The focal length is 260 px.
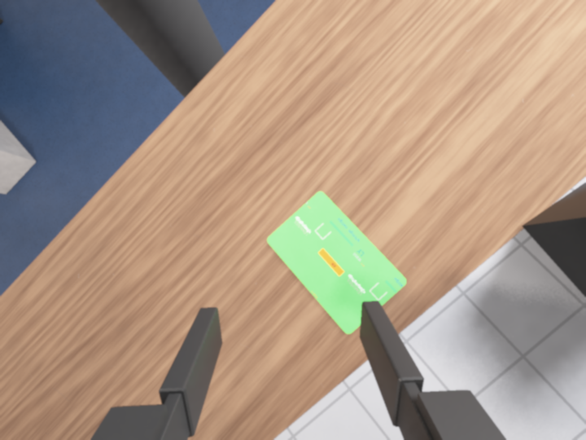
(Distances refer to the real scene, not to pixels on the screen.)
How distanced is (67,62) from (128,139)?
18.57 inches

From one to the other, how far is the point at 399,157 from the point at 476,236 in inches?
2.87

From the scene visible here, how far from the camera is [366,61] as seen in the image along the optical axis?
195mm

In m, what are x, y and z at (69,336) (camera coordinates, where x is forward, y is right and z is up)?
(0.198, -0.172, -0.090)

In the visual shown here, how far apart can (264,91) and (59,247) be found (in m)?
0.208

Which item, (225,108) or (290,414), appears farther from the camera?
(225,108)

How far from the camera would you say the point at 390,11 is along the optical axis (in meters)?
0.198

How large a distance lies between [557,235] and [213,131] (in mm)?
234

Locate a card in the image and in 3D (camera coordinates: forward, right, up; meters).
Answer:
[334,261], at (0.179, 0.029, -0.029)

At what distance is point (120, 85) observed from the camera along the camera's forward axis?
3.345ft

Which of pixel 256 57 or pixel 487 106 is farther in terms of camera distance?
pixel 256 57

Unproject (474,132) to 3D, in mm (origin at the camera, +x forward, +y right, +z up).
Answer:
(178, 126, 61)

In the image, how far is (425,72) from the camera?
18.8cm

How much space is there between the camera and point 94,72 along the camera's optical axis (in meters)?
1.043

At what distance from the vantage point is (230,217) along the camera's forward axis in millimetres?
193

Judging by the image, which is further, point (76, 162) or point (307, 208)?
point (76, 162)

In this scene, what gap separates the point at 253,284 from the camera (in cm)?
18.5

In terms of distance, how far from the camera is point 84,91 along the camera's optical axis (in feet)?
3.405
